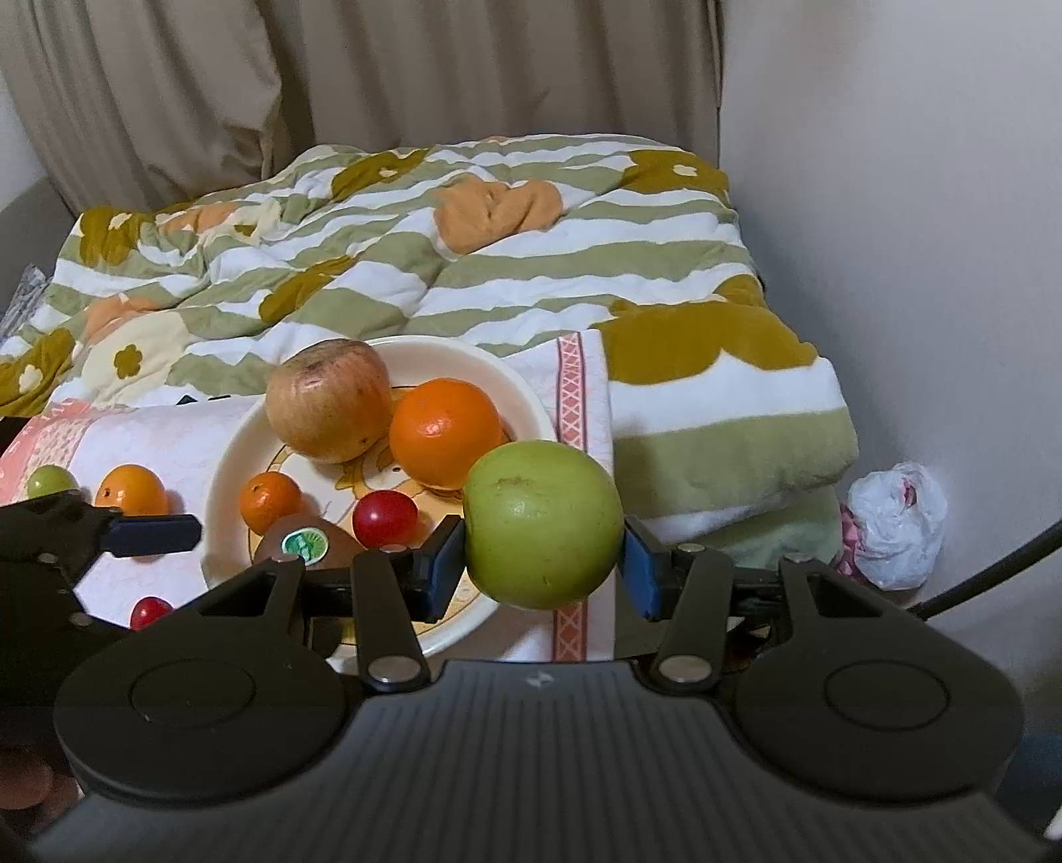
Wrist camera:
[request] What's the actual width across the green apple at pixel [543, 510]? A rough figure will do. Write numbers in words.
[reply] Four centimetres
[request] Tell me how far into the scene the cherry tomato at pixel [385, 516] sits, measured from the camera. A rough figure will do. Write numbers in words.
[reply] Twenty-two centimetres
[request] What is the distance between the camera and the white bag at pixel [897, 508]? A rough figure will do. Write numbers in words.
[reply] Forty-eight centimetres
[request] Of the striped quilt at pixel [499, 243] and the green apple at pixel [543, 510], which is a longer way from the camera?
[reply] The striped quilt
